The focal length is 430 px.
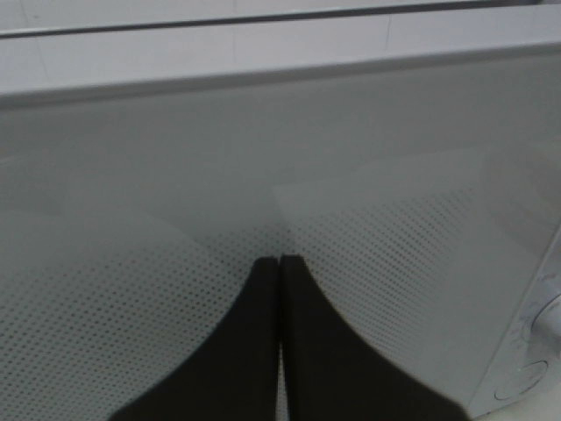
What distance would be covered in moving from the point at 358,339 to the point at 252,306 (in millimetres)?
24

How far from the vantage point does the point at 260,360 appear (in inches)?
2.82

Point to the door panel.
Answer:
(176, 220)

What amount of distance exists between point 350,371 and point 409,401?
0.037ft

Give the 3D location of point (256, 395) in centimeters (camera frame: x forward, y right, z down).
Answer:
(6.1, -0.3, 2.9)

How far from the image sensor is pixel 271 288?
98 millimetres

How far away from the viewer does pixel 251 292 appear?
9.7 cm

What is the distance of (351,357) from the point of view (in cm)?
7.2

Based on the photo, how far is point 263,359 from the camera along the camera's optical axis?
0.072 metres

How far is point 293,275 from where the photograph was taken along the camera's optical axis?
0.341ft

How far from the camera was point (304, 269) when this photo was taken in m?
0.108

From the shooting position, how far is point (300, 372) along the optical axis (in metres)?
0.068

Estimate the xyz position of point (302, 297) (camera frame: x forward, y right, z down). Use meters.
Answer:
(0.094, 0.005, 0.023)
